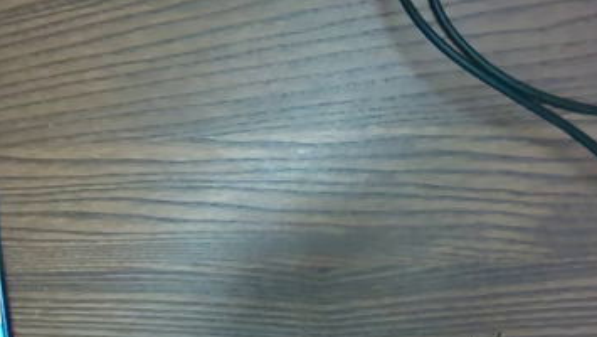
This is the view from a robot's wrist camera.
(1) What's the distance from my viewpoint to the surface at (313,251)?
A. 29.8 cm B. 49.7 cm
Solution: A
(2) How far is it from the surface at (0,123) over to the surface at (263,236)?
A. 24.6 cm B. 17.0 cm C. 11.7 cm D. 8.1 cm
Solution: B
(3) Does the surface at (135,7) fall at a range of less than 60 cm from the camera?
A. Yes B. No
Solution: A
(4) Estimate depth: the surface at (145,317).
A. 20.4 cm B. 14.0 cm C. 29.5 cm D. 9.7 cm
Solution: C
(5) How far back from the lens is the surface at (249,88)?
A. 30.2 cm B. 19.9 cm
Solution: A
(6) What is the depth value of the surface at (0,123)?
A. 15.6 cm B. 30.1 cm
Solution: B
